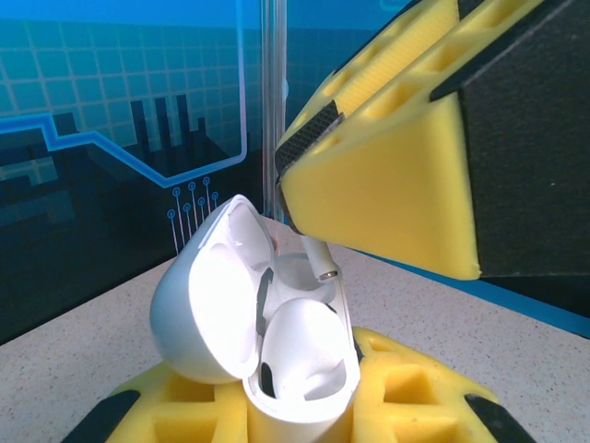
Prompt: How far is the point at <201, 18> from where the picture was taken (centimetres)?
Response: The point at <201, 18> sits about 61.0 centimetres away.

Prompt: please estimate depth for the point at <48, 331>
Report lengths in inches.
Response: 20.4 inches from the camera.

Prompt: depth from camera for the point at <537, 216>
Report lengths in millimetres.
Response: It's roughly 61 millimetres from the lens.

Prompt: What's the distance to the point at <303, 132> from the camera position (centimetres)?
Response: Depth: 9.1 centimetres.

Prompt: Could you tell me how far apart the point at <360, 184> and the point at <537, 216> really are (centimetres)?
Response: I'd say 3.1 centimetres.

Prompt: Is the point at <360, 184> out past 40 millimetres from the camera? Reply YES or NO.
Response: YES.

